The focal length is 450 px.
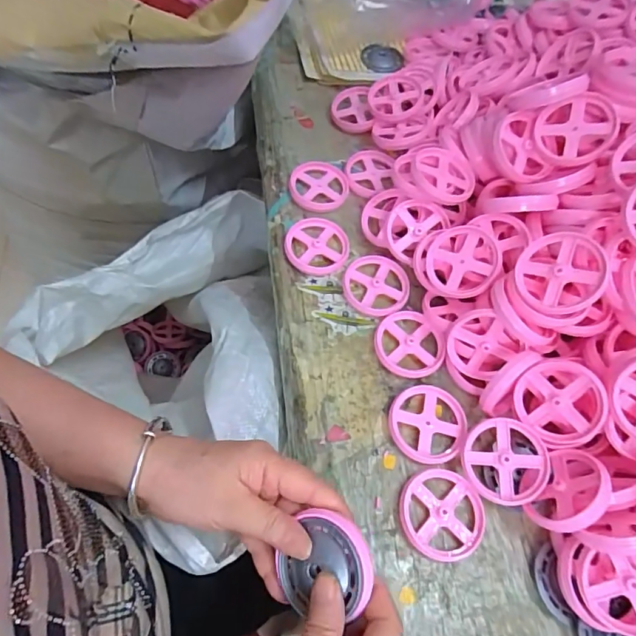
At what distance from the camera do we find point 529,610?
0.33m

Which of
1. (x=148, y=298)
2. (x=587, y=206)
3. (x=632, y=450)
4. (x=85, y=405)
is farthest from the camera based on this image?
(x=148, y=298)

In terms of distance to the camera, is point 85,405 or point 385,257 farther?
point 385,257

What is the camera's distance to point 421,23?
2.131 ft

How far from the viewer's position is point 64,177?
0.59 m

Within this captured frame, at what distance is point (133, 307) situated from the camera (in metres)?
0.56

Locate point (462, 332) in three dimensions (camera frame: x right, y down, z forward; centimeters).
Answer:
(12.6, 1.3, 39.3)

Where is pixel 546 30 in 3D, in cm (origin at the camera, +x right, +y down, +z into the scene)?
(29.4, -37.0, 58.7)

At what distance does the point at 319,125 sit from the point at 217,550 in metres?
0.48

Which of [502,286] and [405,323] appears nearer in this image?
[502,286]

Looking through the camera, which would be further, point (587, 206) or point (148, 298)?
point (148, 298)

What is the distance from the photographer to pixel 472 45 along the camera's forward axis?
65.6 cm

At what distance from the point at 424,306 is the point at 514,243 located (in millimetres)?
97

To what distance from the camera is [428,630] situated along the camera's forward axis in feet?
1.03

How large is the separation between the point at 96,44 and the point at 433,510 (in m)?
0.47

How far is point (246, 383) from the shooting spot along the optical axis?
398 mm

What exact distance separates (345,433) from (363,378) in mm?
53

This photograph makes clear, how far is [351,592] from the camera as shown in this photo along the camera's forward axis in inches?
10.22

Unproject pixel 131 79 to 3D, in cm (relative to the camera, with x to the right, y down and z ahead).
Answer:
(-18.5, -23.6, 44.9)

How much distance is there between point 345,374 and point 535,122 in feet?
0.97

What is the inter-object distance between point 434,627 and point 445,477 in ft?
0.34

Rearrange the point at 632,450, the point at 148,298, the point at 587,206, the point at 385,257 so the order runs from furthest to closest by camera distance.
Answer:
1. the point at 148,298
2. the point at 385,257
3. the point at 587,206
4. the point at 632,450

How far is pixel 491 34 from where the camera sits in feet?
2.03
